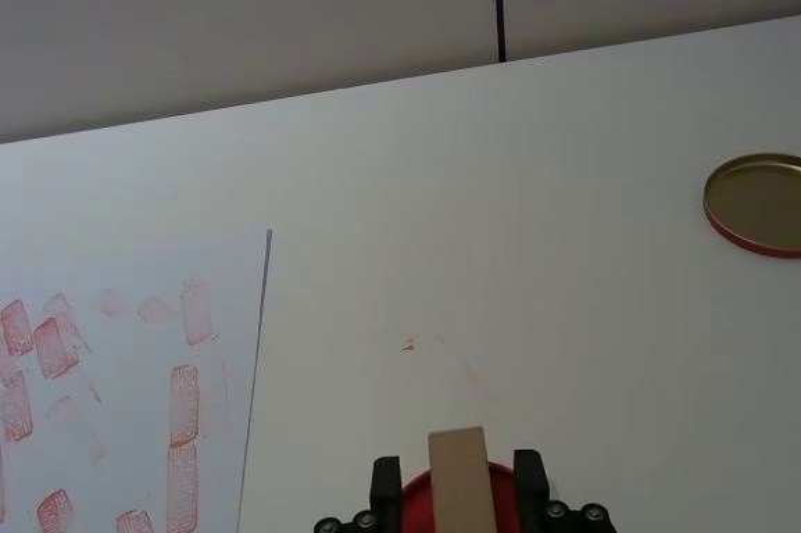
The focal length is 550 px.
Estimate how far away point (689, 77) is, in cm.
31.7
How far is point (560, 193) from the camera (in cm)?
28.4
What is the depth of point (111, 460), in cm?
23.5
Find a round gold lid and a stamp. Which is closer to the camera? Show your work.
Round gold lid: pixel (780, 204), depth ≈ 25.9 cm
Stamp: pixel (465, 521), depth ≈ 15.3 cm
Compare the depths: 15.3 < 25.9
Closer to the camera: stamp
